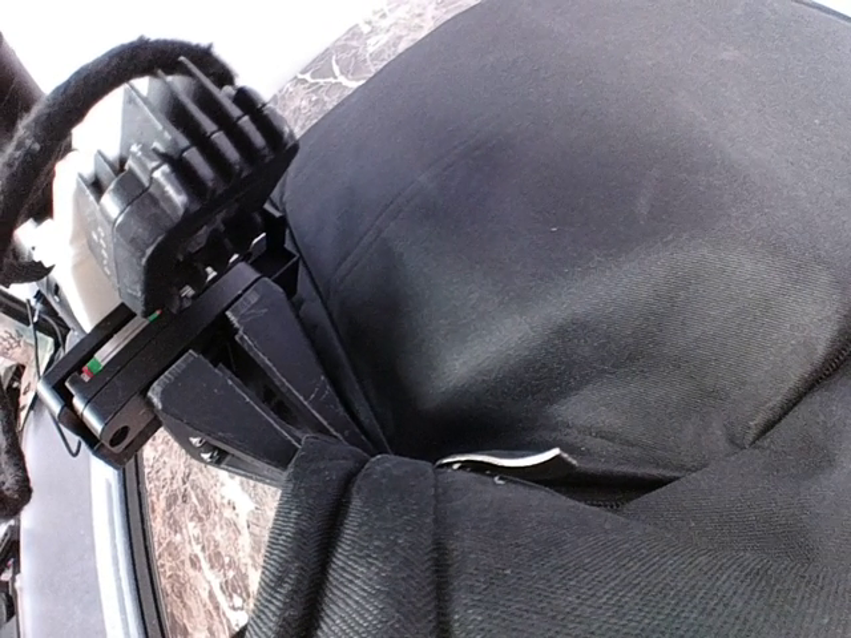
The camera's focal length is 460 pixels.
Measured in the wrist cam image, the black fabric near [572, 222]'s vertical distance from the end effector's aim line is 56mm up.
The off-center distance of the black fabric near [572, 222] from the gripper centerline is 51mm right.
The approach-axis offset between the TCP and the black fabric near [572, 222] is 77mm.
